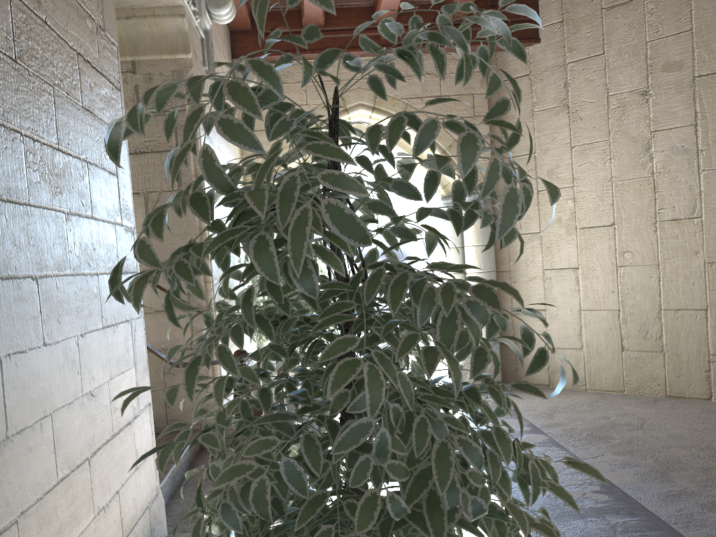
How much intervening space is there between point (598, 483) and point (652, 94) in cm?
306

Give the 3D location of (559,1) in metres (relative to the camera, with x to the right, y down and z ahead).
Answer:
(1.65, -2.42, 5.05)

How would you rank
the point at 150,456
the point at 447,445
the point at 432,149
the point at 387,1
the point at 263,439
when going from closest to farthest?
the point at 447,445, the point at 263,439, the point at 432,149, the point at 150,456, the point at 387,1

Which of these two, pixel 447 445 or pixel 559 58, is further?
pixel 559 58

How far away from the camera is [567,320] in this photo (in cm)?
525

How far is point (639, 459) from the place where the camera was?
3461 mm

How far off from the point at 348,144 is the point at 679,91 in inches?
175

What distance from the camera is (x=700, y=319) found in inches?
181

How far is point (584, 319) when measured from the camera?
5.15 metres

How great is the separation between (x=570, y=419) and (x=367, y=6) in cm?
361

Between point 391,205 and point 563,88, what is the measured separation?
14.9 feet

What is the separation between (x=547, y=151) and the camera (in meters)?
5.23

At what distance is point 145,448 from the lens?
1820mm

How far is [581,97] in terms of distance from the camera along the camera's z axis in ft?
16.4

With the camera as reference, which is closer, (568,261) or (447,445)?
(447,445)

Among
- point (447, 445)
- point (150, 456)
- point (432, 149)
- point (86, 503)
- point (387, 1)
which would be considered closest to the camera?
point (447, 445)

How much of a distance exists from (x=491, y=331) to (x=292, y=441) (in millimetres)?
401

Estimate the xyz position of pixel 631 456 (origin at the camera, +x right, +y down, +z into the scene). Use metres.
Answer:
(1.56, 0.91, 3.53)

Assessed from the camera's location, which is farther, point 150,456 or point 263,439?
point 150,456

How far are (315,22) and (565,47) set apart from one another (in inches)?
80.2

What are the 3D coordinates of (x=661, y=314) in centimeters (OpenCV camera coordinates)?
(233, 14, 476)

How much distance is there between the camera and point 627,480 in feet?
10.4

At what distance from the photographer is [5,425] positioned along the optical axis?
3.41ft
